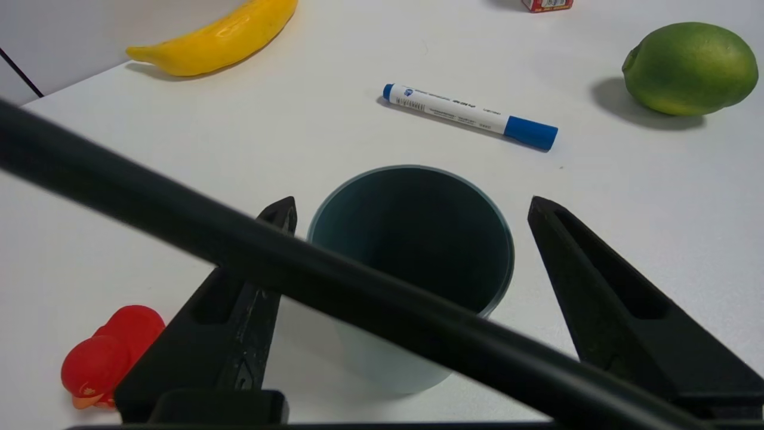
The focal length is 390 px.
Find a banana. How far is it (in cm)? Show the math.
Location: (221, 39)
Edge pixels: (211, 23), (228, 66)
Size in the image = √((228 - 211)² + (66 - 23)²) = 46 px
Actual size ≈ 4.0 cm
Depth = focal length · actual size / size in the image = 390 · 4.0 / 46 = 33.9 cm
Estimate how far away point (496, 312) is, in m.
0.225
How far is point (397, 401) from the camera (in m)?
0.200
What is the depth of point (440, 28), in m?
0.401
